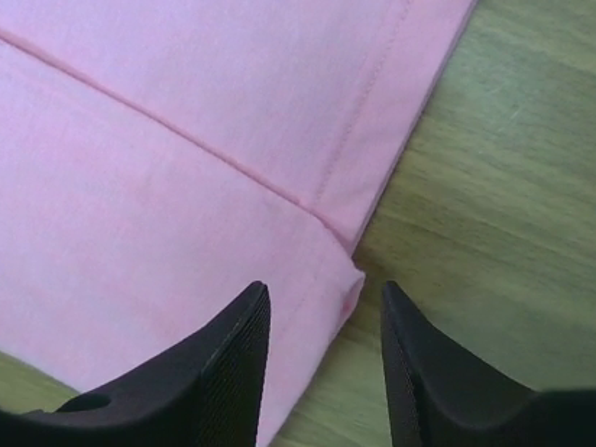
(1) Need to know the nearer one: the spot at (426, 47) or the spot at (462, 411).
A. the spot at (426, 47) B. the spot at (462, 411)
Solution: B.
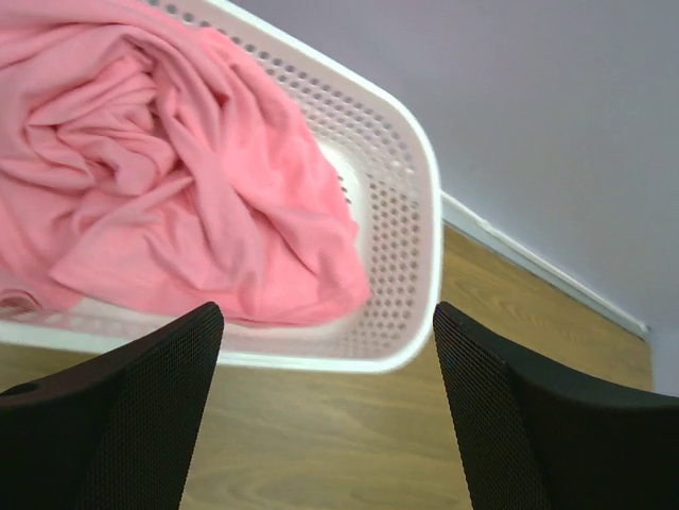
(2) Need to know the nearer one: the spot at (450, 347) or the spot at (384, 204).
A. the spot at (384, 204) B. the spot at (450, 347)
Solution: B.
